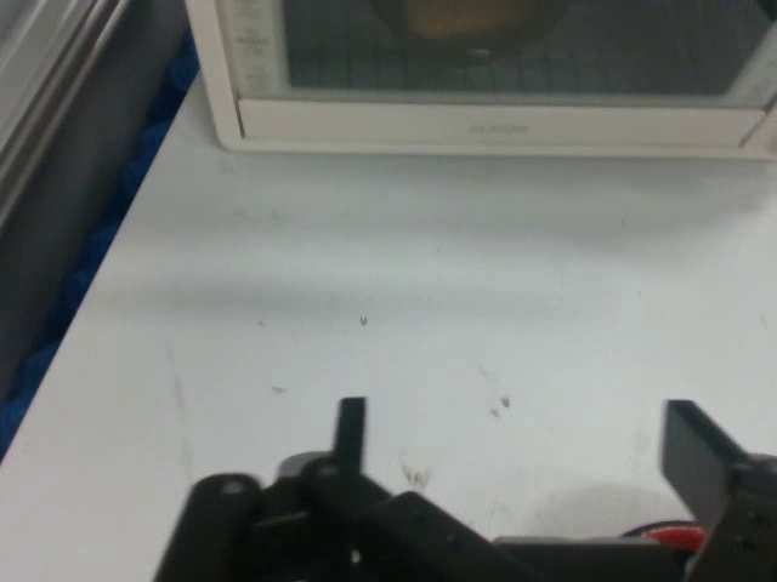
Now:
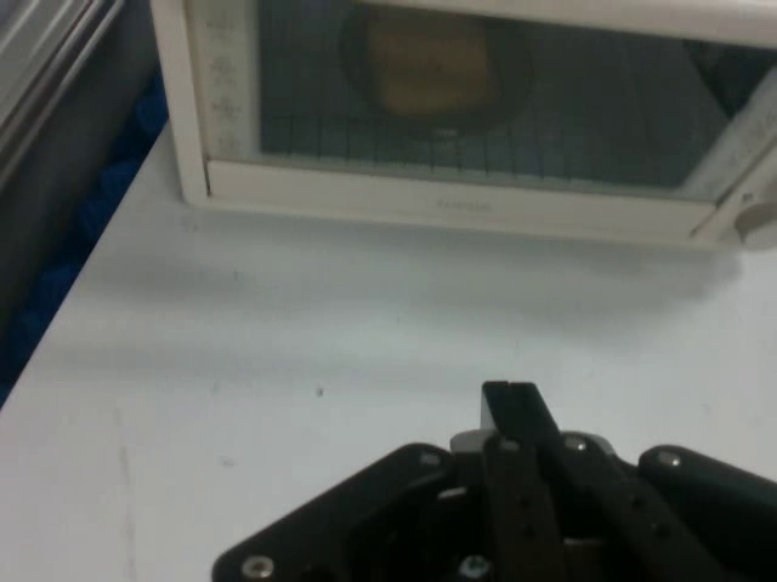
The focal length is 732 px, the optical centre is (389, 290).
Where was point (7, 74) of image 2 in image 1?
[42, 35]
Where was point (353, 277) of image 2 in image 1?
[392, 211]
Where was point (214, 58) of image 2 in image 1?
out of view
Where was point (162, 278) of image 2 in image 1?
[203, 222]
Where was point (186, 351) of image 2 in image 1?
[231, 291]
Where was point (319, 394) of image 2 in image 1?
[364, 324]
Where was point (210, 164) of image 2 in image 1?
[242, 103]
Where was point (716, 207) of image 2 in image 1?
[766, 113]
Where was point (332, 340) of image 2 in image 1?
[373, 274]
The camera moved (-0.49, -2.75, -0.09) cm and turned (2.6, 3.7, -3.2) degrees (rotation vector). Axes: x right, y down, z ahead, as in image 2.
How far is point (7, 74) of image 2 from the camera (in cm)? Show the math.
Match in image 1: (42, 35)
Lens distortion: small
With the camera's turn undone = (42, 35) rotated by (-2.6, -3.7, 3.2) degrees = (3, 44)
Shift in y = 44 − 74 = -30 px
Pixels from centre = 44 − 290 = -246 px
Depth = (focal length × move down − pixels from centre × move ahead) / shift = (732 × (-2.75) − (-246) × (-0.09)) / (-30) = (-2013 − 22.14) / (-30) = -2035.14 / (-30) = 67.8 cm
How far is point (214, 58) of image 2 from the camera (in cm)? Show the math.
Match in image 1: out of view, so can't triangulate
Depth by eye ≈ 44.8 cm
